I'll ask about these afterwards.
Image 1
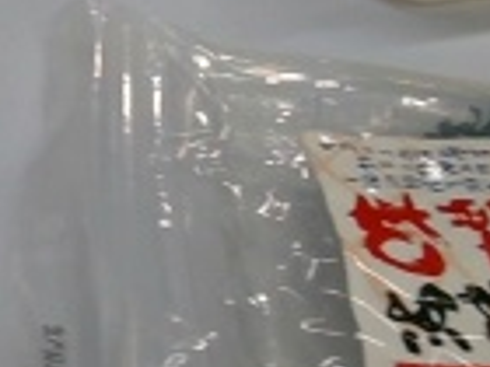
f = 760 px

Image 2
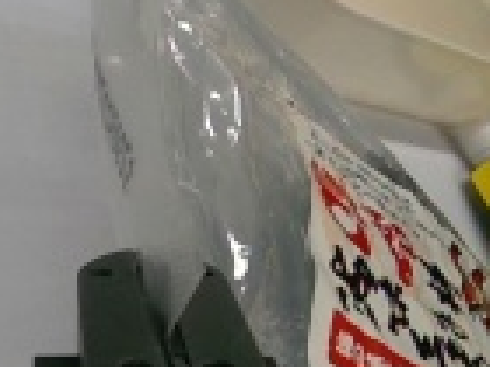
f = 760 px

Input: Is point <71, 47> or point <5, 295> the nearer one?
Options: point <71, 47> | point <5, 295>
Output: point <5, 295>
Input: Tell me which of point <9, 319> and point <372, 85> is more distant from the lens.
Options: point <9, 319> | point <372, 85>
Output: point <372, 85>
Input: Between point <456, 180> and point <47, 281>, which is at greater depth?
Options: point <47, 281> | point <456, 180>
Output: point <456, 180>
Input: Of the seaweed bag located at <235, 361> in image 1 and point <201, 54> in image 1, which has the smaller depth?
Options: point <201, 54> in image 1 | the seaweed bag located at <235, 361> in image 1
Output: the seaweed bag located at <235, 361> in image 1
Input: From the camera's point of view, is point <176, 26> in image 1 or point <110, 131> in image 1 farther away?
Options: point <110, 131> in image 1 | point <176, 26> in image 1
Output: point <176, 26> in image 1
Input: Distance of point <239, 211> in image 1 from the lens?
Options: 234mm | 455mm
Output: 234mm
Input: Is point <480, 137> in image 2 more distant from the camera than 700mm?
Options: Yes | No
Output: No
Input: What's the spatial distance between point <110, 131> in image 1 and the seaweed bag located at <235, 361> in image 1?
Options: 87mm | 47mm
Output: 87mm
